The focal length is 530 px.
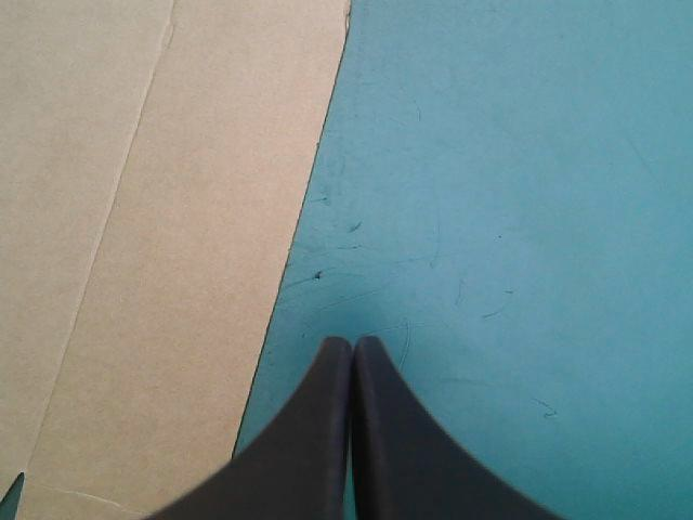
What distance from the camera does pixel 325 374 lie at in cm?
9.9

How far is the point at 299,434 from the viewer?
0.260 feet

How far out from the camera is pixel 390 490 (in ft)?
0.216

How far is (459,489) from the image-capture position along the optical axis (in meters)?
0.066

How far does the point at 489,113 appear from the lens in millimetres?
241

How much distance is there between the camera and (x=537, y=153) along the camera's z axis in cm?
23.9

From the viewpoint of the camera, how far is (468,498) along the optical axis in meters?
0.063

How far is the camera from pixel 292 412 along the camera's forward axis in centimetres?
8.7

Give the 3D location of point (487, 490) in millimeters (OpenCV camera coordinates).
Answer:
(18, 31, 66)

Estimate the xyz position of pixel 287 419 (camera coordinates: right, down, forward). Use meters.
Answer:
(-0.009, 0.029, 0.085)

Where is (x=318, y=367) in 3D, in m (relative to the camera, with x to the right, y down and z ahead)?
(-0.005, 0.025, 0.101)

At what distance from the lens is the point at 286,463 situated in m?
0.072
